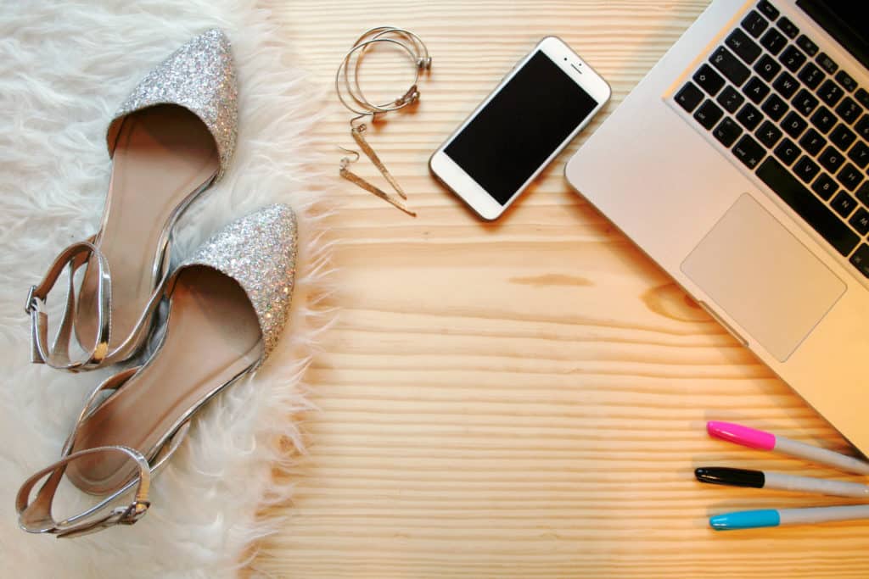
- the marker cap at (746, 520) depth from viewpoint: 63.4 cm
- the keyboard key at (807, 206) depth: 62.8 cm
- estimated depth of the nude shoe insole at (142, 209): 68.2 cm
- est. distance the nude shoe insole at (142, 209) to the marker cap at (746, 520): 50.2 cm
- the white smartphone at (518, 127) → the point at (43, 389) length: 40.6 cm
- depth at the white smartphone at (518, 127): 66.6 cm
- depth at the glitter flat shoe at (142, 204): 68.3 cm
